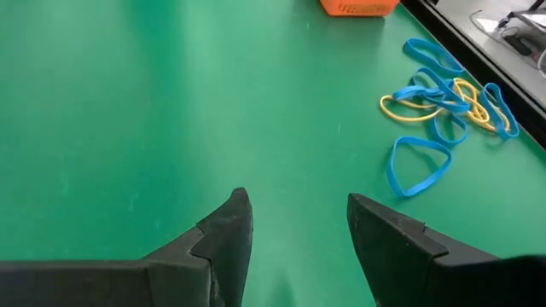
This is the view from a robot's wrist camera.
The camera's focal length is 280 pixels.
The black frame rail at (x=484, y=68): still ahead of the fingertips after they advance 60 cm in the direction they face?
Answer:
No
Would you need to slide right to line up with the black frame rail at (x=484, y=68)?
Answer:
Yes
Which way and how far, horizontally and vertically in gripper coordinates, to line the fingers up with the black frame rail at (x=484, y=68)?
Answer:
Right by 22.6 cm / up by 3.6 cm
